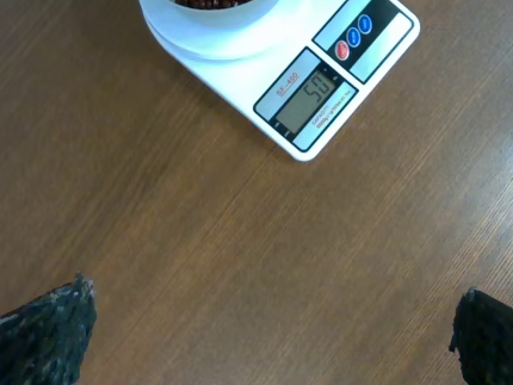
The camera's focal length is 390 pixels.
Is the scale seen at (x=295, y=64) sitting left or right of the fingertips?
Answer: It's right for the scale seen at (x=295, y=64).
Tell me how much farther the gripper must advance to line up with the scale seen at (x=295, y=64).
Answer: The scale seen at (x=295, y=64) is 245 mm ahead.
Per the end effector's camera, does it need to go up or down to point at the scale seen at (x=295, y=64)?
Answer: It's up.
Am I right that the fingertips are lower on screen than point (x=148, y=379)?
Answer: No.
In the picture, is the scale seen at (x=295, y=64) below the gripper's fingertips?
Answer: No.
